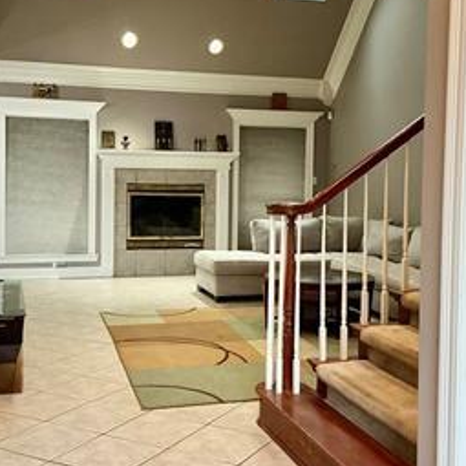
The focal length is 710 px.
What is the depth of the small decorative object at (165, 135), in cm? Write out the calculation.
Opposite edges: (163, 120), (164, 150)
Actual size ≈ 40.5 cm
Apparent size = sqrt((164 - 163)^2 + (150 - 120)^2) = 30 px
Depth = focal length * actual size / apparent size = 710 * 40.5 / 30 = 958.5 cm
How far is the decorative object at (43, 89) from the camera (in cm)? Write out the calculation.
Opposite edges: (31, 89), (59, 92)
Actual size ≈ 35.8 cm
Apparent size = sqrt((59 - 31)^2 + (92 - 89)^2) = 28 px
Depth = focal length * actual size / apparent size = 710 * 35.8 / 28 = 907.8 cm
